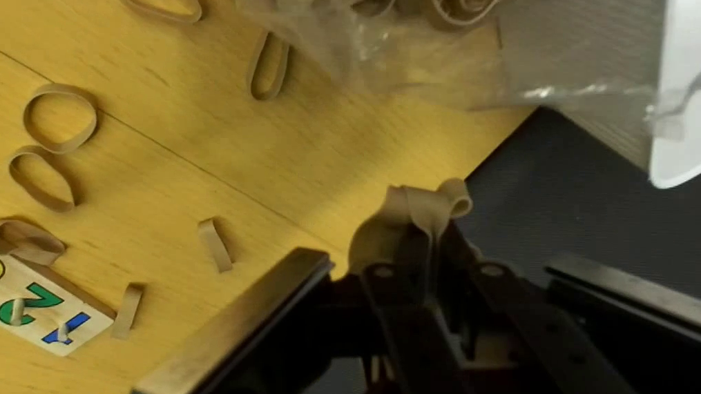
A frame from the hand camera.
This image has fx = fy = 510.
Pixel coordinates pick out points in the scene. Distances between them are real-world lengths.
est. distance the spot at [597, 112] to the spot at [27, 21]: 34 cm
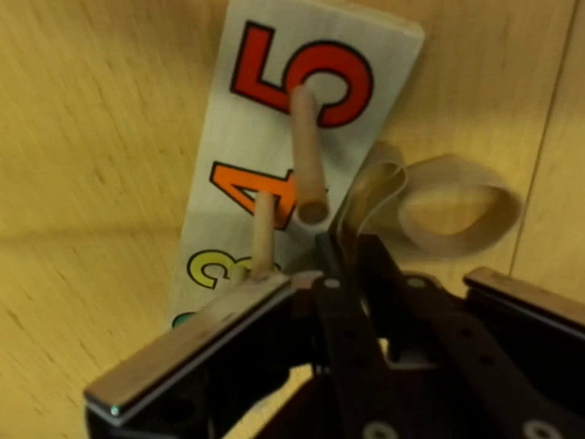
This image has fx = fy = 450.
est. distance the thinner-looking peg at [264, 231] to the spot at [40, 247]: 11 cm
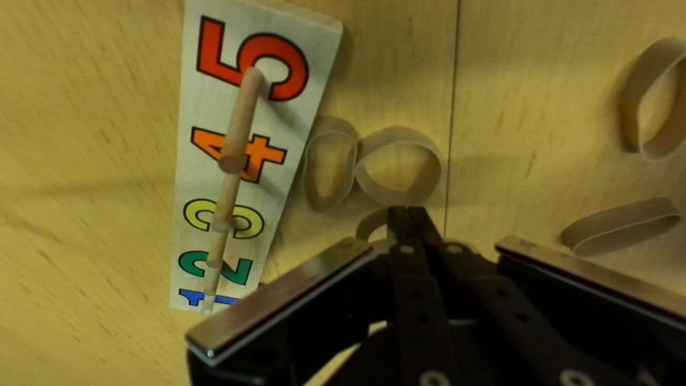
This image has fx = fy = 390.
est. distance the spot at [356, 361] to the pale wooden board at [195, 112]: 12 cm
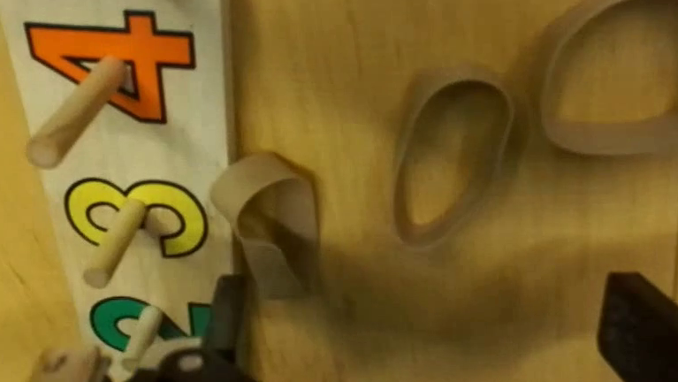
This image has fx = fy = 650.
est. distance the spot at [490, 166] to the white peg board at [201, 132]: 8 cm
